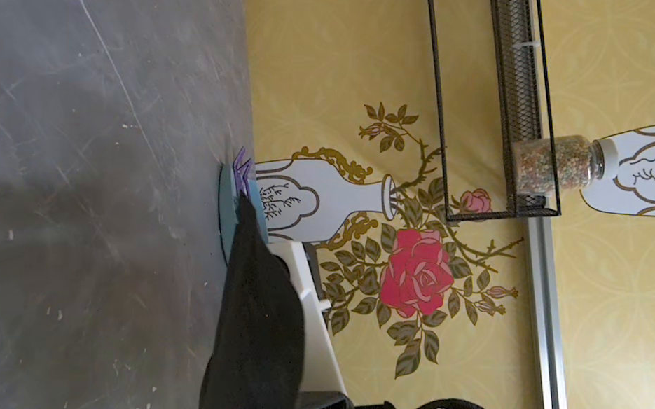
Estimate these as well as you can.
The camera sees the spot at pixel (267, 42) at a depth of 754 mm.
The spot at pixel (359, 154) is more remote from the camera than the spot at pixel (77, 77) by 488 mm.
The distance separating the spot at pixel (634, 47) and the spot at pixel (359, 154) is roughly 412 mm.
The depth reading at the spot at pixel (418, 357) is 748 mm.
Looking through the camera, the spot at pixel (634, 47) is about 720 mm away.
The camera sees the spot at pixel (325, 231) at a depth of 756 mm.
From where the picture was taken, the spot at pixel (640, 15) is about 719 mm away.
